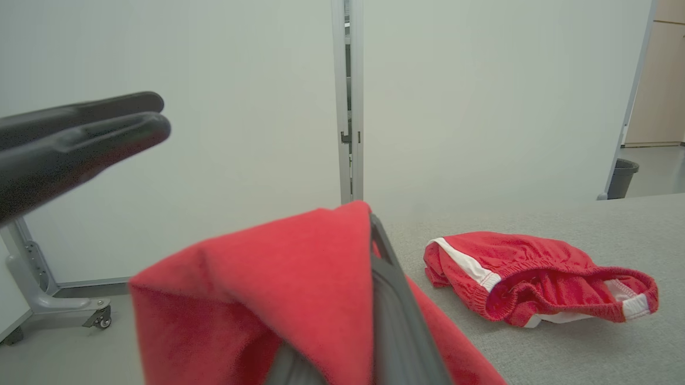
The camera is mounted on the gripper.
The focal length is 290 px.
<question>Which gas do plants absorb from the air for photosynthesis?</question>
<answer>Carbon dioxide</answer>
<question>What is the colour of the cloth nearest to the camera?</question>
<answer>The cloth nearest to the camera is red.</answer>
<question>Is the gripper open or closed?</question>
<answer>The gripper appears to be open, with its fingers spread apart.</answer>
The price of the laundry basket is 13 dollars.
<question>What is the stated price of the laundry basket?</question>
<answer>The stated price of the laundry basket is 13 dollars.</answer>
<question>What depth would a depth sensor at the camera report for the spot at pixel column 535, row 318, in centimetres? Round it.</question>
<answer>30 cm</answer>
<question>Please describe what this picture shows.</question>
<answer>A gripper with dark fingers is seen close up with fabric at its tip, while a crumpled garment with white trim lies on a grey surface in front of pale partition panels.</answer>
<question>Find the difference in distance from the camera, the spot at pixel column 74, row 291 versus the spot at pixel column 189, row 89. (Unit: centimetres) Round it.</question>
<answer>13 cm</answer>
<question>Compared with the dark bin located at column 620, row 177, is the spot at pixel column 293, row 18 farther from the camera?</question>
<answer>no</answer>
